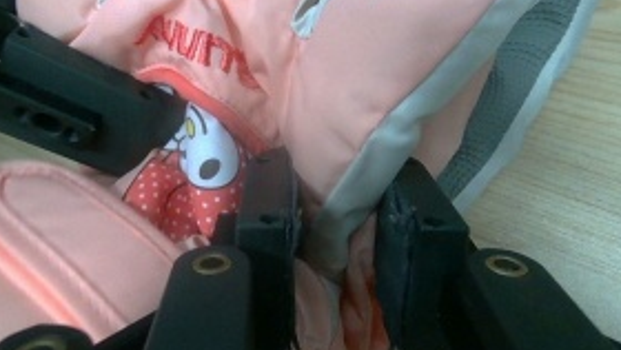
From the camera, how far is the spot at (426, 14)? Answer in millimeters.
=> 74 millimeters
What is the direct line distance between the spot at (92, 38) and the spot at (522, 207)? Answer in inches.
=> 4.8 inches
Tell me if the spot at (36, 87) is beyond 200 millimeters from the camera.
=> Nope
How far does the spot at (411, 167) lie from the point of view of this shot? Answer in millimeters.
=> 94 millimeters
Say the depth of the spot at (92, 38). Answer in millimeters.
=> 85 millimeters
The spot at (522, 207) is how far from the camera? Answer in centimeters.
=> 14.4 centimeters
